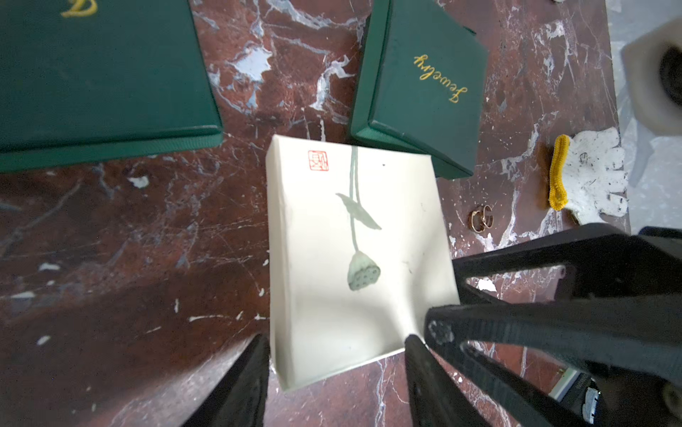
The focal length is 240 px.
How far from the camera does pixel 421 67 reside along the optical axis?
0.438ft

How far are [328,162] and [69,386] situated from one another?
13.2 centimetres

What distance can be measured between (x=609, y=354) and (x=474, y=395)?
0.612 feet

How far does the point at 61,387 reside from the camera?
0.304ft

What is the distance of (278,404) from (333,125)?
153mm

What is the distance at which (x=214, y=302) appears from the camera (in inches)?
4.62

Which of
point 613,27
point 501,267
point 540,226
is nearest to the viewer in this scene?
point 501,267

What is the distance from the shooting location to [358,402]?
154mm

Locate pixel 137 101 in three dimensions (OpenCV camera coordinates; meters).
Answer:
(-0.065, -0.034, 0.077)

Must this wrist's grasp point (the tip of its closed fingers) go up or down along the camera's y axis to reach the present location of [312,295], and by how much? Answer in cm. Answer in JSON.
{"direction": "up", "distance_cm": 2.2}

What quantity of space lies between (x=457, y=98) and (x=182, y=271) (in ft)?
0.58

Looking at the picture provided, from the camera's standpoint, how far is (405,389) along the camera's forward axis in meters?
0.17

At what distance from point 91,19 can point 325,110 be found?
101 millimetres

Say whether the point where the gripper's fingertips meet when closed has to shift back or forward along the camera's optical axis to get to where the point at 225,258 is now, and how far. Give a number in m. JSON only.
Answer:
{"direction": "forward", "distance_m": 0.025}

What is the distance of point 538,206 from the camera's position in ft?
0.87

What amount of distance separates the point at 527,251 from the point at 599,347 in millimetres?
56

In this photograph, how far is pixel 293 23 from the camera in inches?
5.47

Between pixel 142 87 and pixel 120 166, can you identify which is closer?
pixel 142 87

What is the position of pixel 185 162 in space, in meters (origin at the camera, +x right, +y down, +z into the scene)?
(-0.072, -0.022, 0.113)

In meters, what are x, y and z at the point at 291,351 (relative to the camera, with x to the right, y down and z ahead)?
(-0.017, 0.045, 0.083)

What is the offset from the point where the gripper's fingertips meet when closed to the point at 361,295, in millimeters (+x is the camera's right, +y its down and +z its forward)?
(9, -19, 2)

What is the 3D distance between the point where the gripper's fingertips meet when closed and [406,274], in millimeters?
41

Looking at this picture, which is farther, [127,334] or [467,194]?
[467,194]

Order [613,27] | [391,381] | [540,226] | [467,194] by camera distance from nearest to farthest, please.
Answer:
[391,381] → [467,194] → [540,226] → [613,27]

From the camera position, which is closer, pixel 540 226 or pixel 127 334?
pixel 127 334

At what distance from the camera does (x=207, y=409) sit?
2.40 inches

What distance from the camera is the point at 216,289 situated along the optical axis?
0.12 metres
